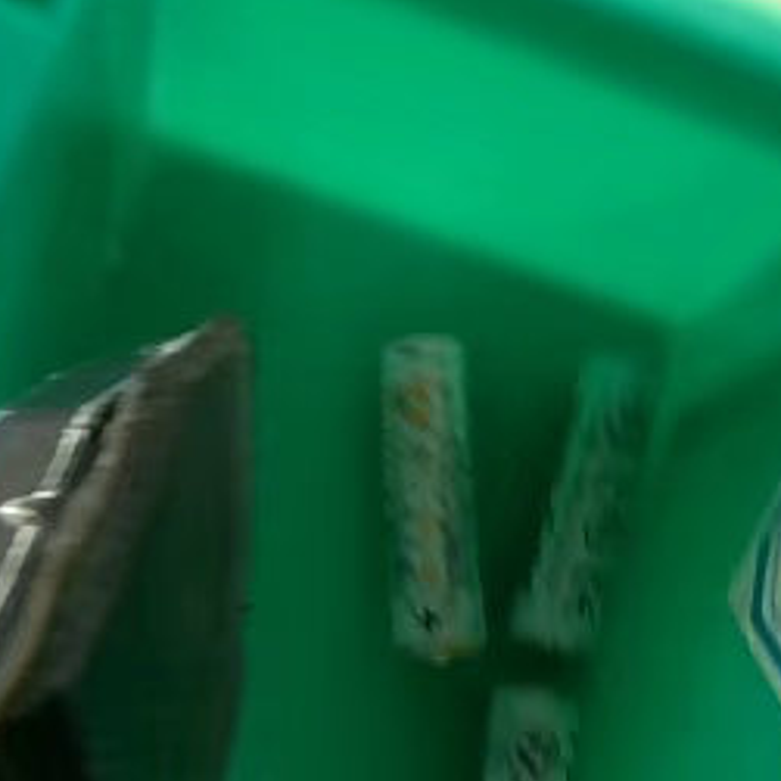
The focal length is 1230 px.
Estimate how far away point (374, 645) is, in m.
0.180
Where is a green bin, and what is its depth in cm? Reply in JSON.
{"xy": [269, 172], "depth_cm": 19.3}
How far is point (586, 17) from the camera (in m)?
0.140
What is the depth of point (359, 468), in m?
0.188
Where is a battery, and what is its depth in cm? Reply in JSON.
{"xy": [427, 458], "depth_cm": 18.6}
